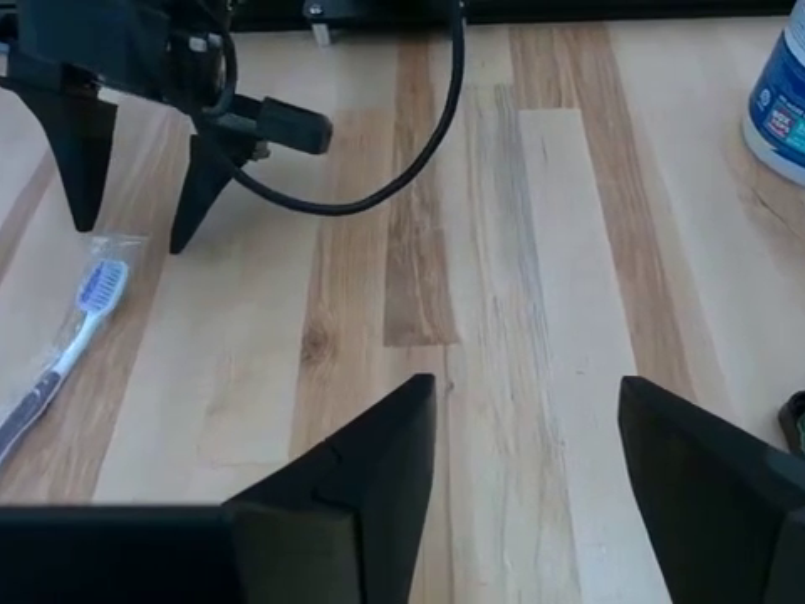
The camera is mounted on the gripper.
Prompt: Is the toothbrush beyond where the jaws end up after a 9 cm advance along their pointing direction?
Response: Yes.

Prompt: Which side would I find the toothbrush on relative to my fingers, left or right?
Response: Left.

